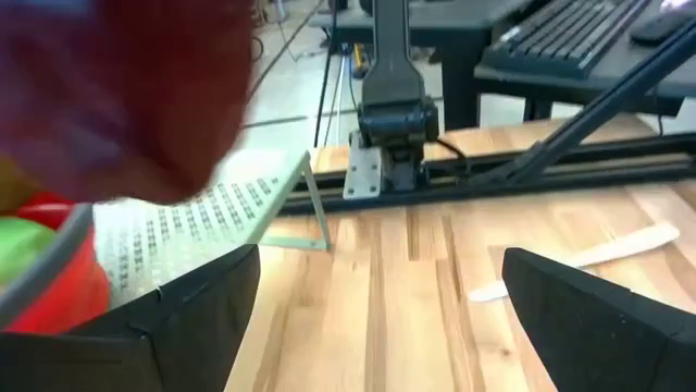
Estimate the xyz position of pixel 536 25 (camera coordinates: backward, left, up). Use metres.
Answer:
(-0.624, -0.332, 0.311)

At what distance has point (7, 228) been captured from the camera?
200 millimetres

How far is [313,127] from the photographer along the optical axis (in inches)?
100.05

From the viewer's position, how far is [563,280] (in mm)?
82

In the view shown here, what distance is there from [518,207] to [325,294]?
0.830ft

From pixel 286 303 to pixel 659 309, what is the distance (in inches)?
13.80

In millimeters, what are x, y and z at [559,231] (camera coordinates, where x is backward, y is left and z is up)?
(-387, -231, -36)

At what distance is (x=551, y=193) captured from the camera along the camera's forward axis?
434mm

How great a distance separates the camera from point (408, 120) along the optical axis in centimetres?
39.1

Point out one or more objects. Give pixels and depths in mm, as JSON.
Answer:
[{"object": "blurred red mass", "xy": [120, 88], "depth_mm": 73}]

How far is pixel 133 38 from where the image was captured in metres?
0.068

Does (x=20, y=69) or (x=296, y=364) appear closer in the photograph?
(x=20, y=69)

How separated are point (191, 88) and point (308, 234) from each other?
389 mm

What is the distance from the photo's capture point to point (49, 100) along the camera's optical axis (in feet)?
0.241

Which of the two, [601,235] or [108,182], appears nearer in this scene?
[108,182]

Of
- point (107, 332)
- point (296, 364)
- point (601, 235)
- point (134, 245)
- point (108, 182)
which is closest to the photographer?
point (107, 332)

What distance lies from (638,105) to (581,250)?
0.970 feet

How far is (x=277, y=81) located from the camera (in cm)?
342.6
